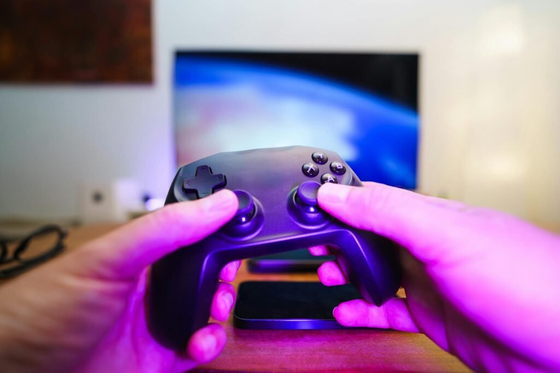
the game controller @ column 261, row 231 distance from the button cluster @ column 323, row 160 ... 72 mm
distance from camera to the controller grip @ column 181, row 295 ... 210 mm
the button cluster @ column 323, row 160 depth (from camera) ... 261 mm
